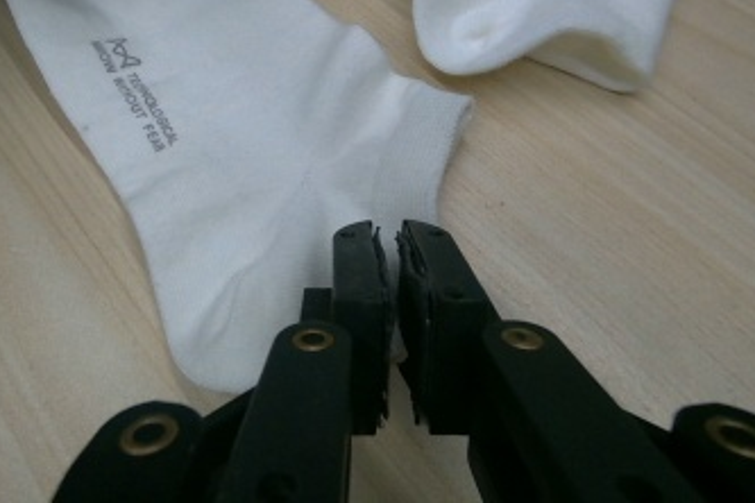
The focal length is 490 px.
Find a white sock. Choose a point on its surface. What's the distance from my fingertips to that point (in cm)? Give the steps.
Where the fingertips would meet: pixel (382, 268), depth ≈ 11.2 cm
White sock: pixel (572, 12), depth ≈ 13.2 cm
Ahead = object depth - fingertip depth = 13.2 - 11.2 = 2.0 cm
Right of the fingertips ≈ 5.3 cm
Down from the fingertips ≈ -6.8 cm
Straight-line distance = √(ahead² + right² + down²) = √(2.0² + 5.3² + (-6.8)²) = 8.9 cm
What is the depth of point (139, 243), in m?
0.11
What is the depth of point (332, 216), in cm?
10.9
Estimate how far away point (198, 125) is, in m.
0.13
